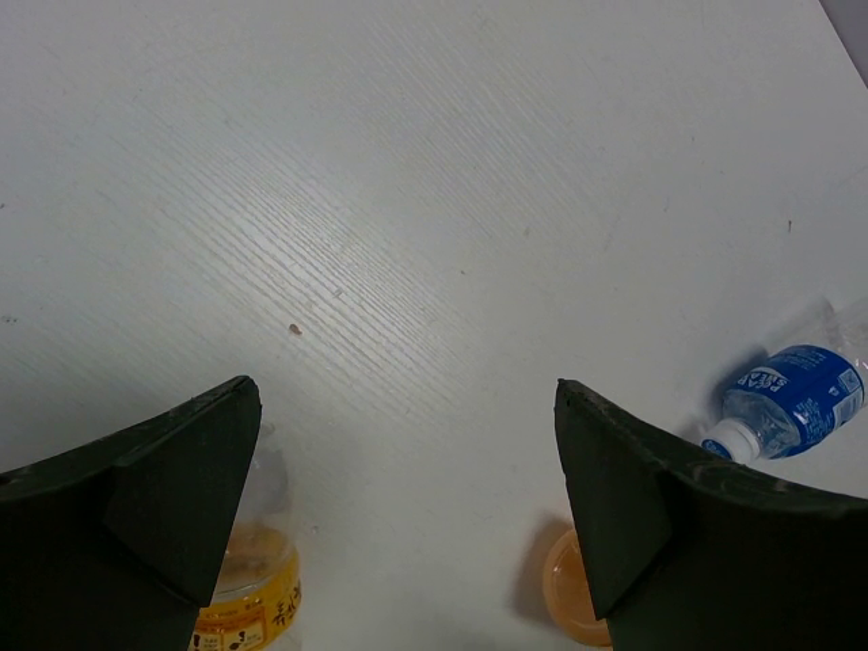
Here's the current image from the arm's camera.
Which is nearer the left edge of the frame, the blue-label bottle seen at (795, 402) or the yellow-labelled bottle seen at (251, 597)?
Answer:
the yellow-labelled bottle
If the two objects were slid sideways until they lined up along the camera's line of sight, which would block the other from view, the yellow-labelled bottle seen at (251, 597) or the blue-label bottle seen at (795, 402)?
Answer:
the yellow-labelled bottle
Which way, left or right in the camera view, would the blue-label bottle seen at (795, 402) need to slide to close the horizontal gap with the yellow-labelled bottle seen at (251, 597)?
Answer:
left
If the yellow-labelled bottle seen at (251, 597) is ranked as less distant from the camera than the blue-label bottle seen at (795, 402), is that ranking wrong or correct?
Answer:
correct
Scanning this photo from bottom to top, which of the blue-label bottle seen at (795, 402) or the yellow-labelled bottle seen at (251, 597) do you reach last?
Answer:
the blue-label bottle
